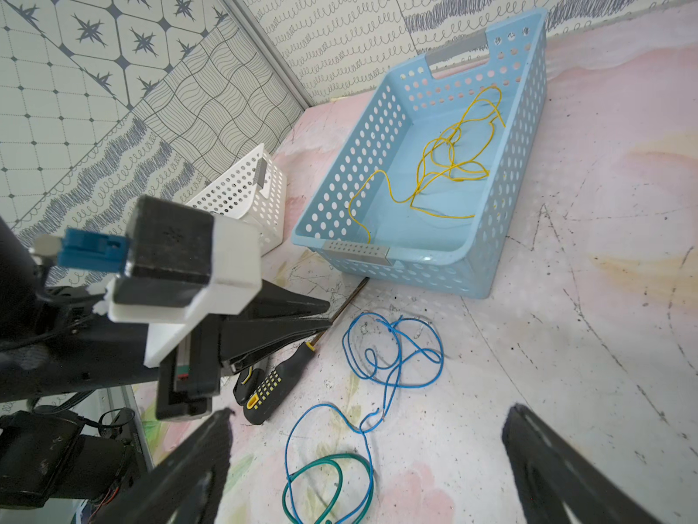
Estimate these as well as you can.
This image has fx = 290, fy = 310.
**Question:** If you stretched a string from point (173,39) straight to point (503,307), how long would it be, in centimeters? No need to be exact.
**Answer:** 79 cm.

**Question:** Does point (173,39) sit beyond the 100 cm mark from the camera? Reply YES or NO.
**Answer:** NO.

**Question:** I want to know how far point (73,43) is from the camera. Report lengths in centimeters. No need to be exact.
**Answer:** 54 cm.

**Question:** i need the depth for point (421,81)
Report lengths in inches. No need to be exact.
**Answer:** 16 in.

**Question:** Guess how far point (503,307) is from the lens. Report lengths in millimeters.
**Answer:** 242 mm.

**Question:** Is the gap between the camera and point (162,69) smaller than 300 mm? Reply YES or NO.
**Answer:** NO.

